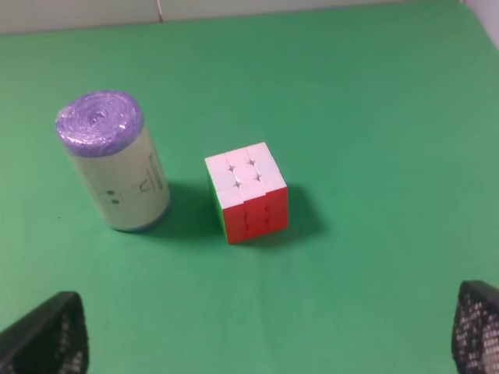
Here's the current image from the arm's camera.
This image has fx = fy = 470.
> If this shot were displayed mirrored, like a selfie preview, is the puzzle cube located at [248, 187] on the right or left of the purple-topped canister located at [103, 132]?
A) right
B) left
B)
> In image coordinates where x increases rightward, what sign, negative or positive, does the horizontal displacement from the puzzle cube located at [248, 187] to the purple-topped canister located at [103, 132] have?
A) positive
B) negative
B)
